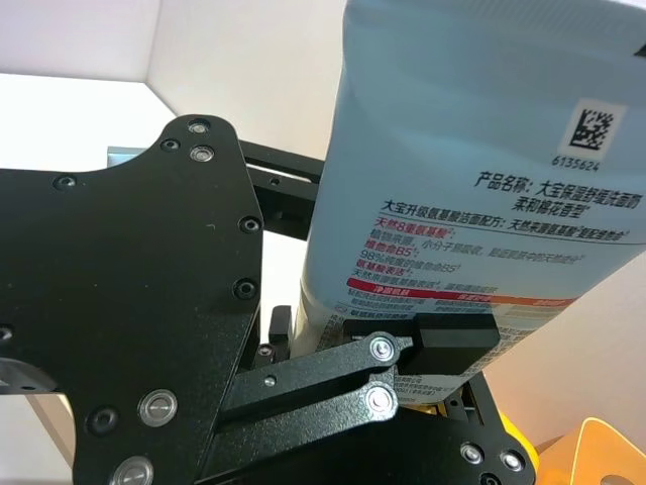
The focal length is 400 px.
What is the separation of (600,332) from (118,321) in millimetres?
415

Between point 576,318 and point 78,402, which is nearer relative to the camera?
point 78,402

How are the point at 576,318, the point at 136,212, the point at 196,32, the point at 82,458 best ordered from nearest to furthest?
the point at 82,458, the point at 136,212, the point at 576,318, the point at 196,32

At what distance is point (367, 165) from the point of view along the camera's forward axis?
6.1 cm

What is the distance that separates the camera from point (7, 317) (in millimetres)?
65

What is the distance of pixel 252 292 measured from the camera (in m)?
0.08

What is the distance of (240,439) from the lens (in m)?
0.07

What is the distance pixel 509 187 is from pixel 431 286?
26 millimetres

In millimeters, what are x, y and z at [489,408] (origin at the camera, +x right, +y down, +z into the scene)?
(54, 55, 130)

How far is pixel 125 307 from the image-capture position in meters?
0.07

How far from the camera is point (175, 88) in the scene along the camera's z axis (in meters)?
0.66

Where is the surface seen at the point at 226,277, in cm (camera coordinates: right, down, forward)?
(-1.9, 0.7, 7.8)

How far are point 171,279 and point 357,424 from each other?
44 mm

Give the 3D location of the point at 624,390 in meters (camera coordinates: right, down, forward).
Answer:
(0.273, 0.135, 0.358)

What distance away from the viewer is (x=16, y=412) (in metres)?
0.28

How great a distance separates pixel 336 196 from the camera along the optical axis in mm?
68

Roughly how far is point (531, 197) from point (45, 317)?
8.2cm

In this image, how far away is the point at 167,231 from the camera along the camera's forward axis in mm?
80

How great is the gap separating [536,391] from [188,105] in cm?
62.8

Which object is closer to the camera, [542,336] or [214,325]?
[214,325]

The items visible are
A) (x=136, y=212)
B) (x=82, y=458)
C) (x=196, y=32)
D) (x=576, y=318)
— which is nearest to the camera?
(x=82, y=458)

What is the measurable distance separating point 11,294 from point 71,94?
2.195 feet
